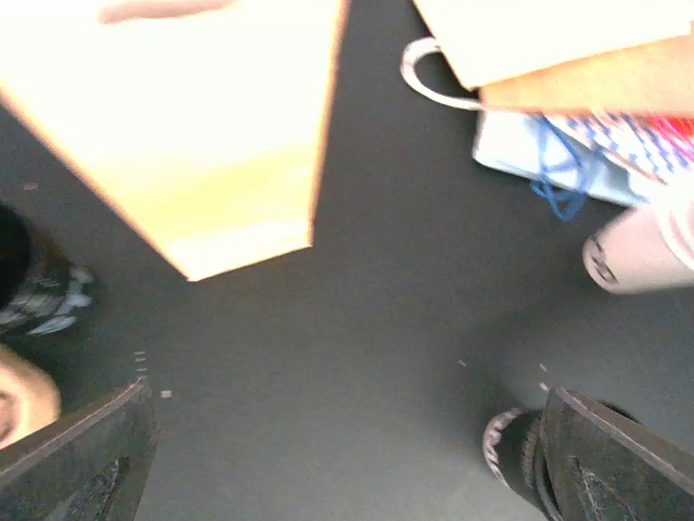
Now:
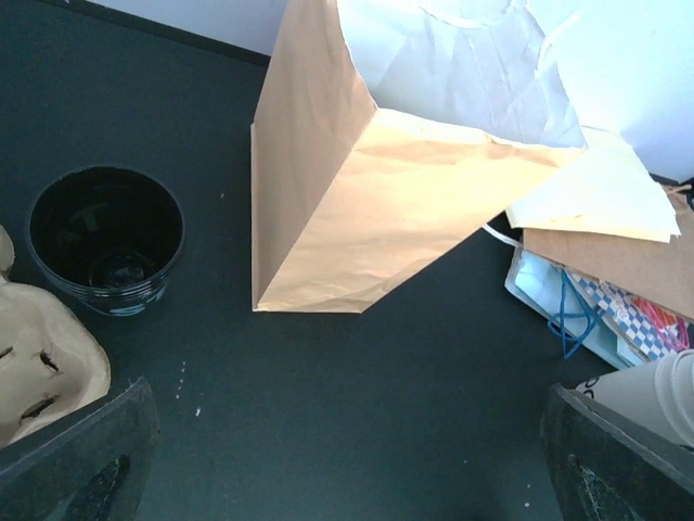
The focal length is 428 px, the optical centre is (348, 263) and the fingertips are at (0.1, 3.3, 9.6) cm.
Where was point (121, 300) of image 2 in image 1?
[34, 317]
